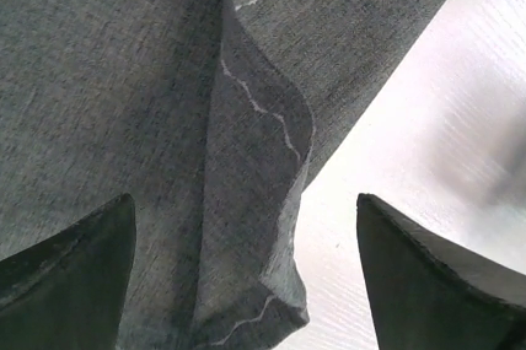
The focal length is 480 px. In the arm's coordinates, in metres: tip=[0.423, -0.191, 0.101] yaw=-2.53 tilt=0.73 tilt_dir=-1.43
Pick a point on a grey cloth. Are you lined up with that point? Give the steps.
Grey cloth: pixel (167, 28)
Where the gripper would land, going straight down: (179, 146)
Offset right in the picture ≈ -0.002 m
Offset up in the picture ≈ 0.054 m
Picture right, in the arm's axes = (cos(yaw), sin(yaw)) = (cos(-2.53), sin(-2.53)) = (-0.819, -0.574)
Picture up, in the arm's axes = (-sin(yaw), cos(yaw)) = (0.574, -0.819)
Move = offset right * picture right + offset up * picture up = -0.002 * (-0.819, -0.574) + 0.054 * (0.574, -0.819) = (0.033, -0.043) m
Goal = tip + move = (0.423, -0.191) + (0.033, -0.043) = (0.456, -0.234) m
Distance to move = sqrt(0.033^2 + (-0.043)^2) = 0.054 m
Lined up (within 0.02 m)? 0.054 >= 0.02, so no
